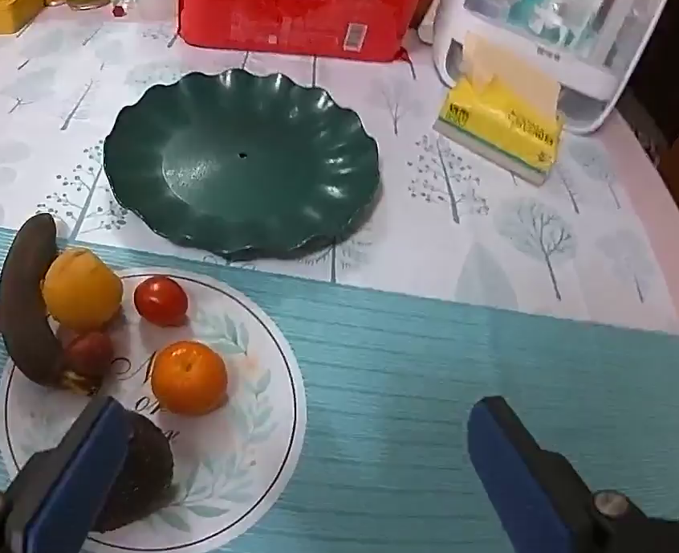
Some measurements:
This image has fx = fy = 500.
the point at (251,50) camera depth (cm)	56
the point at (195,165) range from camera (cm)	41
point-to-point distance the point at (195,165)–the point at (509,446) (cm)	38
the point at (509,446) depth estimate (cm)	10
distance camera to the point at (583,204) (cm)	51
the point at (573,16) z distance from camera (cm)	50
distance from camera to the point at (465,492) (cm)	30
